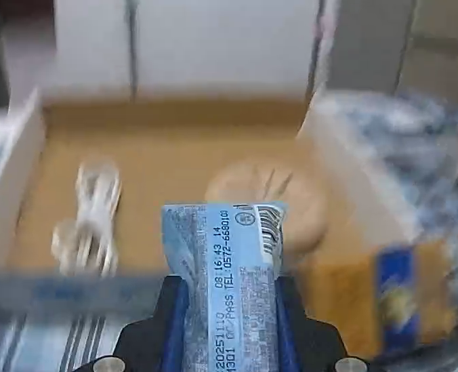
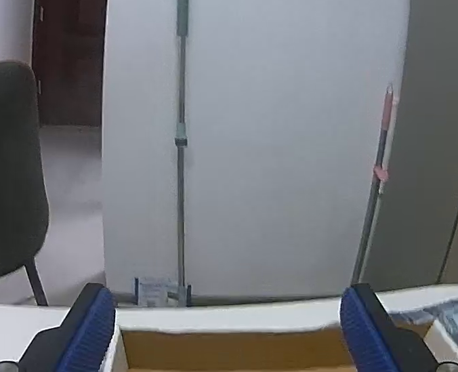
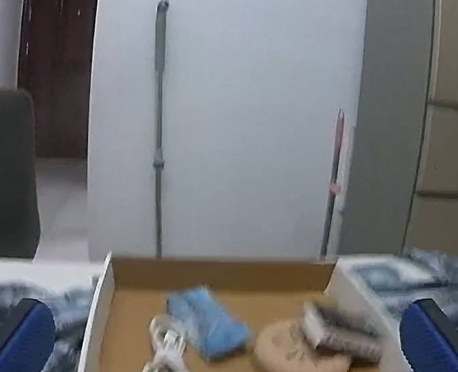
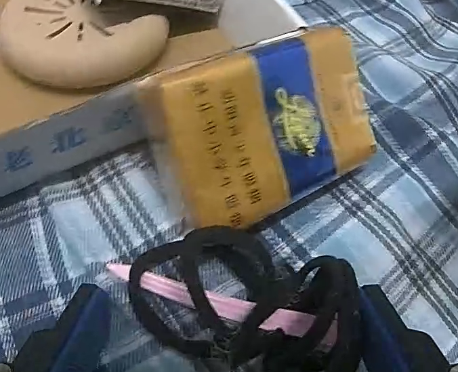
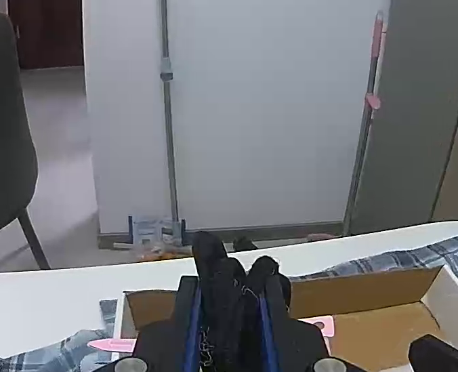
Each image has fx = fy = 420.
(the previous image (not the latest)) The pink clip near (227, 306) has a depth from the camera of 117 mm.
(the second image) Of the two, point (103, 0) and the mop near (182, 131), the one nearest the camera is the mop near (182, 131).
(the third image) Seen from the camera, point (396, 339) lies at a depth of 306 mm.
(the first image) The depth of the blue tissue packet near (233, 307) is 113 mm.
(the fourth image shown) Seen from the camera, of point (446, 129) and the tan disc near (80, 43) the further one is point (446, 129).
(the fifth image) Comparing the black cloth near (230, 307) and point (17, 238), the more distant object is point (17, 238).
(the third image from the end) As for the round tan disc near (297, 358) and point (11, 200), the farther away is point (11, 200).
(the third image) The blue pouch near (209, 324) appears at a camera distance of 332 mm.
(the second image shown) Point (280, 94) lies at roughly 1286 mm from the camera.
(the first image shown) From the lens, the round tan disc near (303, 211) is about 267 mm away.
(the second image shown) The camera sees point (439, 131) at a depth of 1059 mm.
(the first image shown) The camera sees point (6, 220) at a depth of 232 mm.
